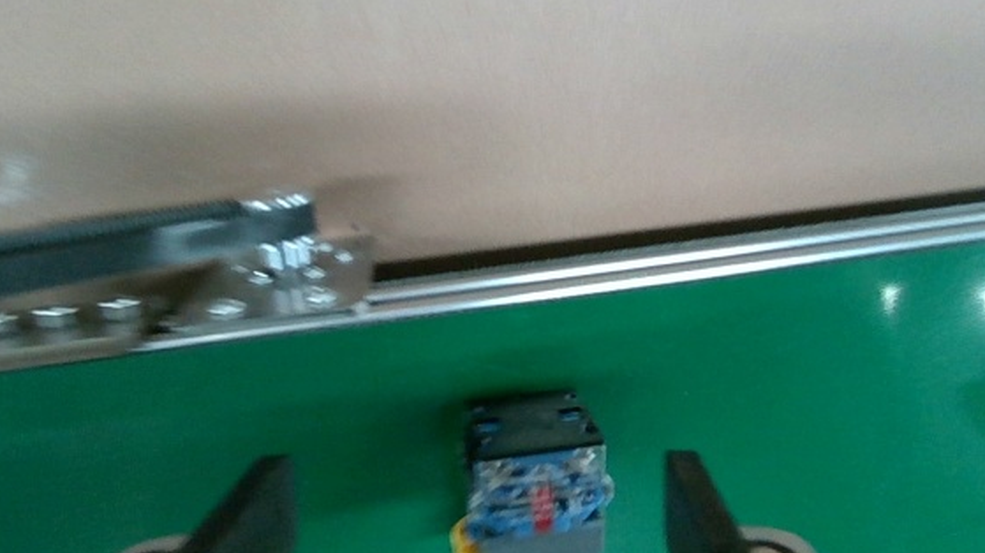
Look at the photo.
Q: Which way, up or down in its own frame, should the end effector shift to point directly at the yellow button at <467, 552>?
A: down
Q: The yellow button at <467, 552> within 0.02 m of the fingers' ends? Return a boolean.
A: false
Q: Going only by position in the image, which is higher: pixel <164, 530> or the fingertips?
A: the fingertips
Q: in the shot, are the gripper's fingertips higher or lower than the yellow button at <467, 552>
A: higher
